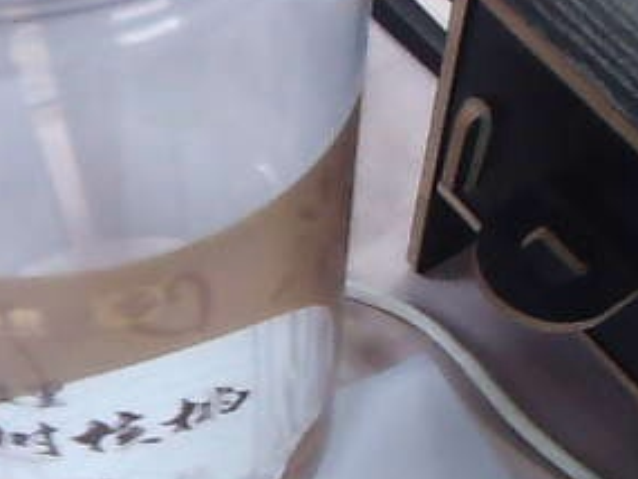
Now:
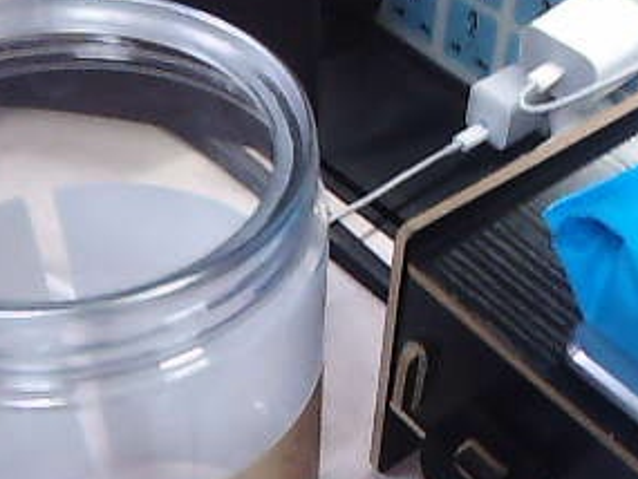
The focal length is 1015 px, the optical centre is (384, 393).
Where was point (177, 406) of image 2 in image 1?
[139, 96]
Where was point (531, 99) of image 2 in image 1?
out of view
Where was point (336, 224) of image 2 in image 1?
out of view
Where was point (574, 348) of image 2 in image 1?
out of view
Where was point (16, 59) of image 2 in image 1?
out of view
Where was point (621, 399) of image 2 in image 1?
out of view
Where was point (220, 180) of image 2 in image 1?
out of view
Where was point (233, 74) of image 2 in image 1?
out of view
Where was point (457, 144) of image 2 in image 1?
out of view
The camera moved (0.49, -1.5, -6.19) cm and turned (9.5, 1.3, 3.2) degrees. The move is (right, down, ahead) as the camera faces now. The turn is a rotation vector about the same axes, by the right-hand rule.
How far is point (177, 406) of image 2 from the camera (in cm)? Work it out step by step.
Match in image 1: (139, 96)
Lens distortion: small
With the camera's turn undone = (139, 96) rotated by (-9.5, -1.3, -3.2) degrees = (112, 285)
Disparity in y = 285 - 406 = -121 px
Pixels from centre = 285 - 393 = -108 px
Depth = (focal length * move down - pixels from centre * move ahead) / disparity = (1015 * (-1.5) - (-108) * (-6.19)) / (-121) = (-1522.5 - 668.52) / (-121) = -2191.02 / (-121) = 18.1 cm
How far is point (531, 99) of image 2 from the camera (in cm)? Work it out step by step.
Match in image 1: out of view, so can't triangulate
Estimated depth: about 43.9 cm
